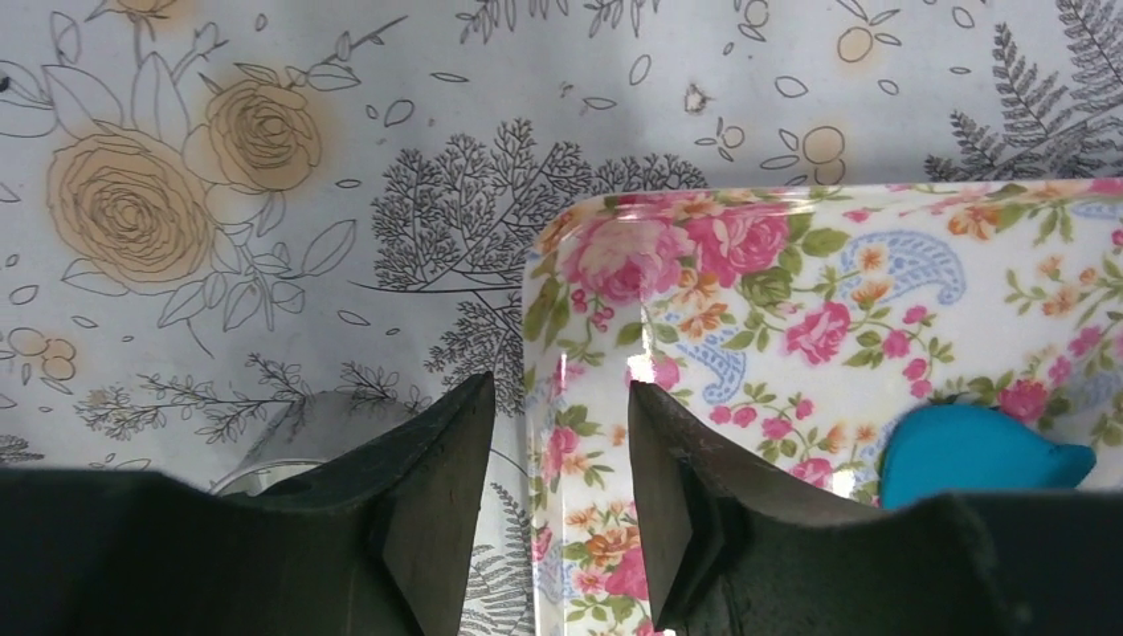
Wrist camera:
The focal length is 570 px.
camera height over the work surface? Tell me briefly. The camera is at 15.0 cm.
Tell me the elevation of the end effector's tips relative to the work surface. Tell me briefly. I'd estimate 2.1 cm.
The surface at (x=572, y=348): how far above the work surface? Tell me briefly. Its height is 0.0 cm.
